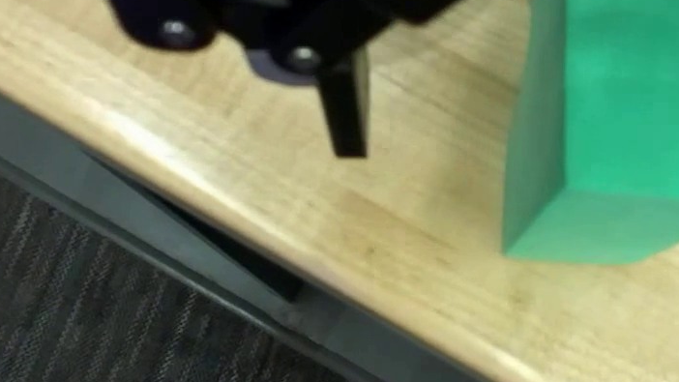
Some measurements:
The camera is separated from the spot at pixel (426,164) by 0.23 m.
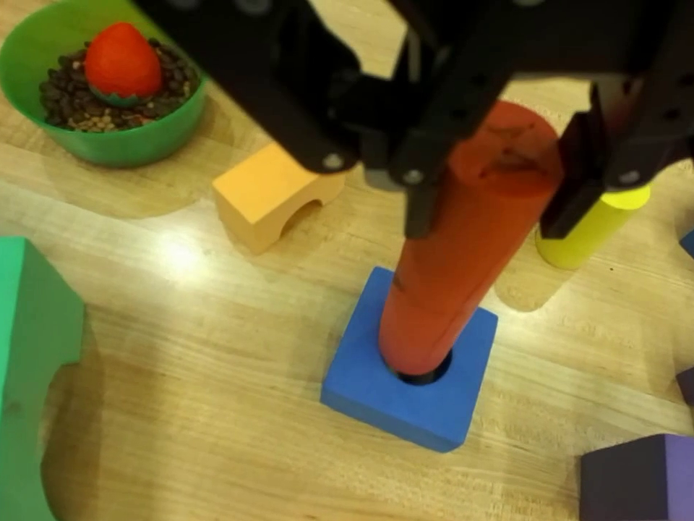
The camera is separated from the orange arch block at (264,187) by 0.37 m.
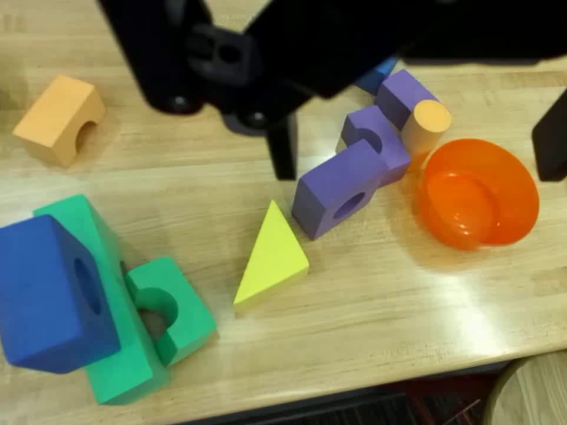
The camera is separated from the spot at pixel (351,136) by 0.48 m.
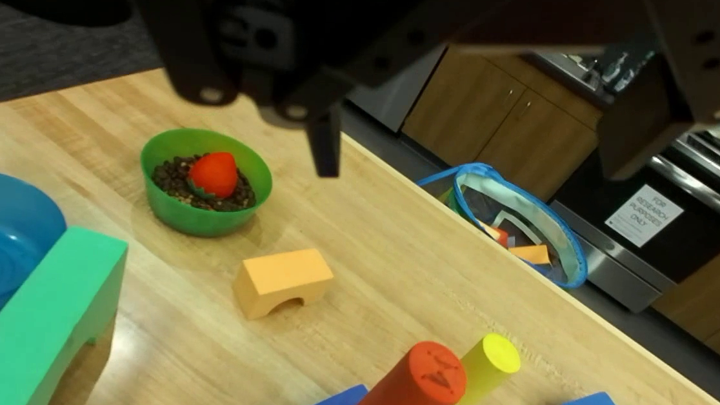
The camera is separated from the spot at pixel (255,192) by 0.60 m.
